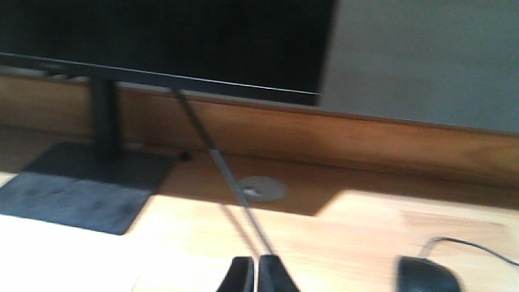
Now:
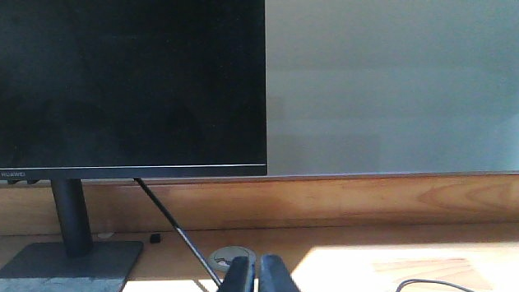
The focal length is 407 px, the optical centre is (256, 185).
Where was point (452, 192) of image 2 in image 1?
[506, 154]
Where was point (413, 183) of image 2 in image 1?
[466, 138]
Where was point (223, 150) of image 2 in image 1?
[272, 72]
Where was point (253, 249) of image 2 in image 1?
[285, 182]
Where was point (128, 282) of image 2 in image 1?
[155, 195]
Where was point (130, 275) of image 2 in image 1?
[157, 188]
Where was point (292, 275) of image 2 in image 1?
[320, 214]
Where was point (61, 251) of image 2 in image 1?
[92, 154]
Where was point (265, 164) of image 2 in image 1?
[315, 93]
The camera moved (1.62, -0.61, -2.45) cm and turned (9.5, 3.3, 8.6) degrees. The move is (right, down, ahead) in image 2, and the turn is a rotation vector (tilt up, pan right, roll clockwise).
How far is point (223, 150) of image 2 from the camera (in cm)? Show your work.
Same point in image 1: (272, 72)
Lens distortion: small
With the camera's turn undone = (272, 72) rotated by (-9.5, -3.3, -8.6) degrees = (237, 142)
Shift in x = 237 − 223 = 14 px
Pixels from centre = 237 − 256 = -19 px
Depth = (focal length × move right − pixels from centre × move ahead) ÷ shift = (407 × 1.62 − (-19) × (-2.45)) ÷ 14 = (659.34 − 46.55) ÷ 14 = 612.79 ÷ 14 = 43.8 cm
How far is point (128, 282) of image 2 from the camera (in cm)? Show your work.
Same point in image 1: (155, 195)
Lens distortion: small
With the camera's turn undone = (155, 195) rotated by (-9.5, -3.3, -8.6) degrees = (135, 281)
Shift in x = 135 − 128 = 7 px, too small to triangulate
Depth ≈ 52.8 cm
